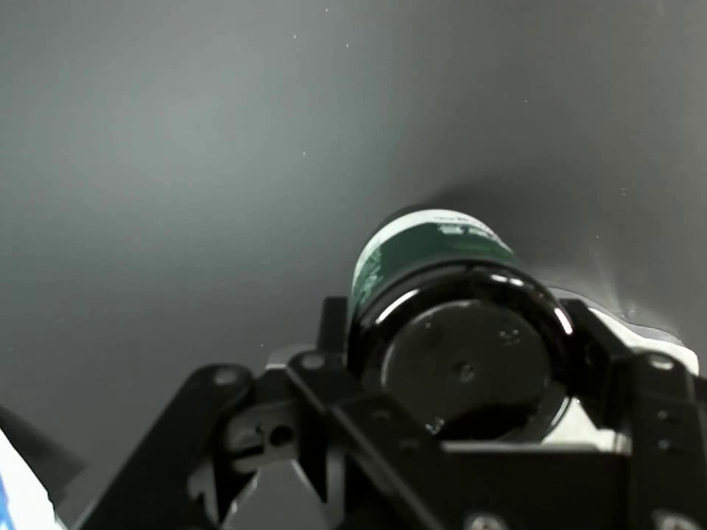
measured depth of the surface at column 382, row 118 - 29 cm
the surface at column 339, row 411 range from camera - 10 cm
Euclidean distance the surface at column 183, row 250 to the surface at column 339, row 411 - 26 cm
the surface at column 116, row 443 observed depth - 38 cm
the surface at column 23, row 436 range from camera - 39 cm
